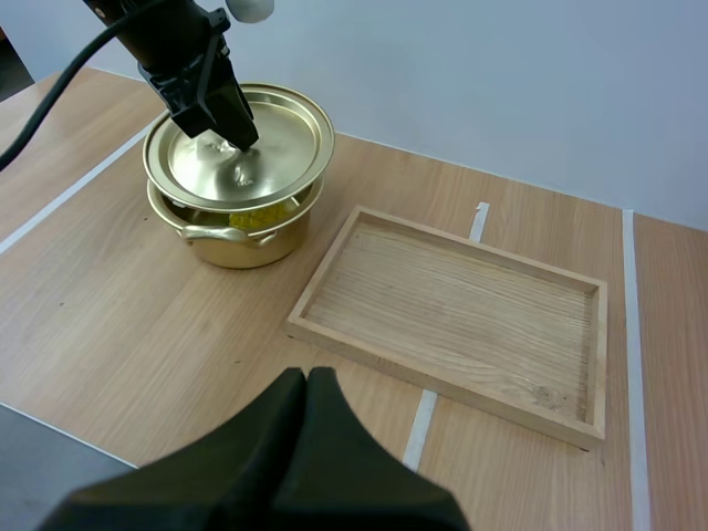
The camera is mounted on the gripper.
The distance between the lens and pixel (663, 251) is 470 mm.
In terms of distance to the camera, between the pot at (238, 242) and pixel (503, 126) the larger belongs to pixel (503, 126).
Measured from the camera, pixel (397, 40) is 463 mm away.
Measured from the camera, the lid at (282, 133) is 403 mm away.
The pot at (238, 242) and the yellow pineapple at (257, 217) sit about 28 mm from each other.
